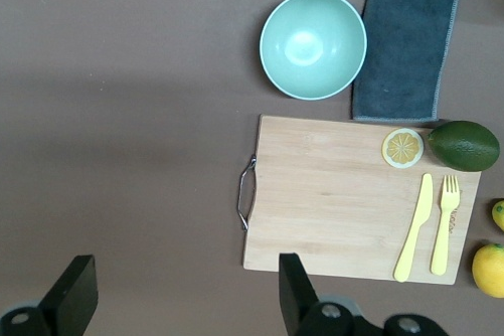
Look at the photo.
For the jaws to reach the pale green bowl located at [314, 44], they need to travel 15 centimeters to the right, 12 centimeters up and 37 centimeters forward.
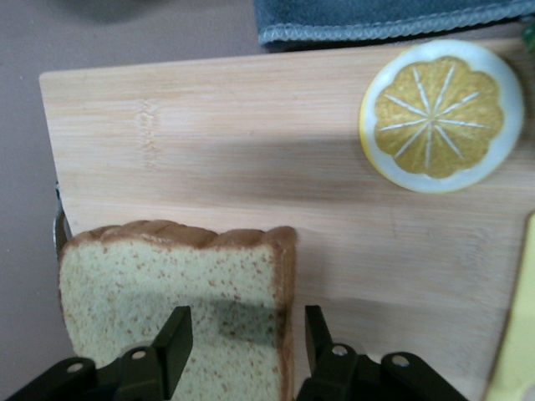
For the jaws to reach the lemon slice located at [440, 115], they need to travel 8 centimeters to the right, 10 centimeters up and 3 centimeters back.
